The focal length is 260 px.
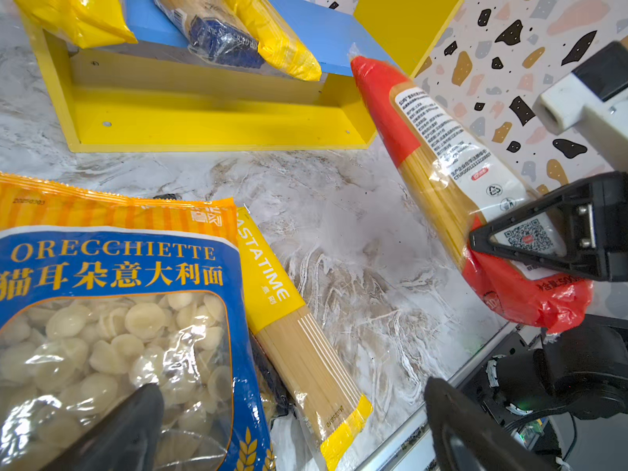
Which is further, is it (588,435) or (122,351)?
(588,435)

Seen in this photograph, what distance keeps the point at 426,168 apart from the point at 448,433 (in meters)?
0.206

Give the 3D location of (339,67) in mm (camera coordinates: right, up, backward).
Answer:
(35, 227, -400)

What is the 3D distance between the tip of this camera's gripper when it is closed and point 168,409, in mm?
105

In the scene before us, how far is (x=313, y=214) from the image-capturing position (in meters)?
0.420

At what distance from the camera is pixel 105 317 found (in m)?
0.147

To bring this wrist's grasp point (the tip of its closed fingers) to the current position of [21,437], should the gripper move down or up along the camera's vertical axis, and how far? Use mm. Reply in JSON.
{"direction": "down", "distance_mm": 35}

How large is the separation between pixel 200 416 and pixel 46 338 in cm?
9.4

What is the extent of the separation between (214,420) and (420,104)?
287 mm

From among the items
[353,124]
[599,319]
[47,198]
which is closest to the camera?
[47,198]

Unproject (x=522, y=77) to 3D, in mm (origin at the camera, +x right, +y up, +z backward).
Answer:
(413, 294, -577)

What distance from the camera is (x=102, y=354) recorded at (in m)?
0.141

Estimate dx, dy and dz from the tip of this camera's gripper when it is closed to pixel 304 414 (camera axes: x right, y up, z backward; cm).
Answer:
(-0.1, -9.3, -13.6)

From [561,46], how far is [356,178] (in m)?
0.427

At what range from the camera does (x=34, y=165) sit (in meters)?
0.280

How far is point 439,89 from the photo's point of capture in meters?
0.693

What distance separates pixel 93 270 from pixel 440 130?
0.926 feet

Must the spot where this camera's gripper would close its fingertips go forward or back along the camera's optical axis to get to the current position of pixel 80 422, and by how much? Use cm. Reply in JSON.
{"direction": "forward", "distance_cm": 3.4}

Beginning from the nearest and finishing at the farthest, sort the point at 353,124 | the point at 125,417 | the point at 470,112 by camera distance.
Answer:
the point at 125,417 → the point at 353,124 → the point at 470,112

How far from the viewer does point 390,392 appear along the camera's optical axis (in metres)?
0.311

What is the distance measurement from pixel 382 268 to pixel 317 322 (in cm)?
16.1

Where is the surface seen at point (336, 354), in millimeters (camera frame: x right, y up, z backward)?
(24, -123, -289)

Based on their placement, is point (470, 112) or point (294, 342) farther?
point (470, 112)

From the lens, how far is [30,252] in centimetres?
14.4

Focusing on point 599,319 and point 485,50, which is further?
point 485,50

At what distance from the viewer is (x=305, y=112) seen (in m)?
0.554

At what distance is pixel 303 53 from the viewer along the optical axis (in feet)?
1.015
